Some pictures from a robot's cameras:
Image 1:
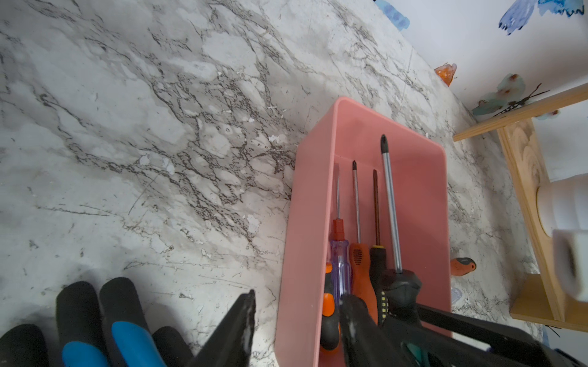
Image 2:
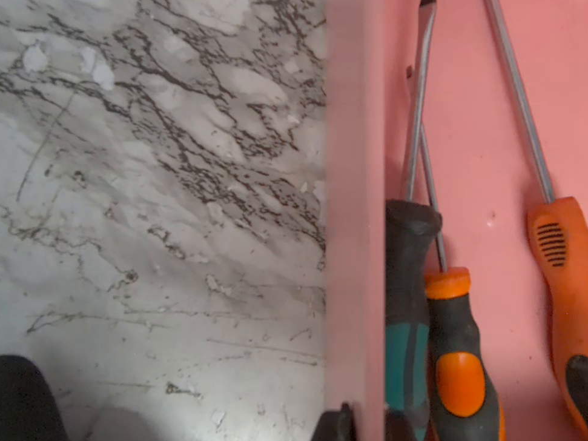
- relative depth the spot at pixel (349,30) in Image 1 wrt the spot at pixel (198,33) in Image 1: 10.4 cm
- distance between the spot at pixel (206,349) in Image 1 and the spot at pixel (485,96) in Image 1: 61.0 cm
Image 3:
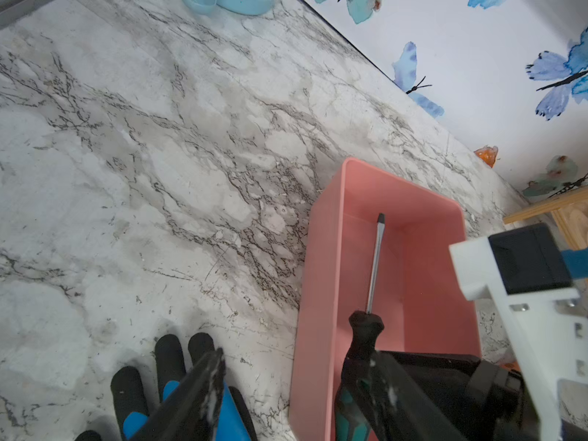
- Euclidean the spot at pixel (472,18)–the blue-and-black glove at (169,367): 54.9 cm
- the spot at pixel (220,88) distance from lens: 29.5 cm
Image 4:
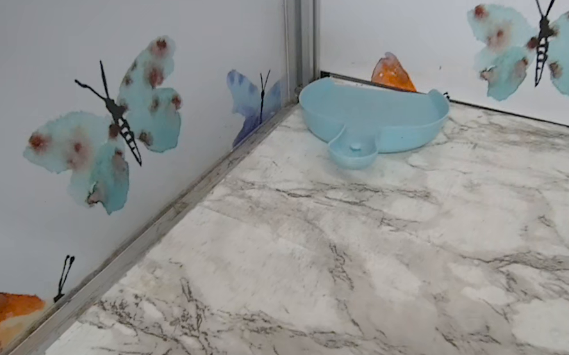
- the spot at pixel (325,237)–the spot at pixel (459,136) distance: 18.5 cm
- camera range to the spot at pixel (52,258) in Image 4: 32.5 cm
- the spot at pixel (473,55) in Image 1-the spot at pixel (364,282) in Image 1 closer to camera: the spot at pixel (364,282) in Image 1
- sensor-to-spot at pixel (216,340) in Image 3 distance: 21.6 cm
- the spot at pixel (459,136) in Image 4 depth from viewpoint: 40.4 cm
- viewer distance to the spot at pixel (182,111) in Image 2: 14.8 cm
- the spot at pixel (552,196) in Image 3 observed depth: 50.5 cm
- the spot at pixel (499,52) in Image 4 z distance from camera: 44.4 cm
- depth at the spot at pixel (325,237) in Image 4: 30.6 cm
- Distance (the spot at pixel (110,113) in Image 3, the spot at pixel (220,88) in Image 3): 11.7 cm
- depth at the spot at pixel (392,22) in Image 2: 15.5 cm
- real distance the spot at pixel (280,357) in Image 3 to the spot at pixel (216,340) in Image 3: 6.1 cm
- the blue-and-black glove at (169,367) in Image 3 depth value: 17.8 cm
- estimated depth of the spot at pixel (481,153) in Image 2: 15.9 cm
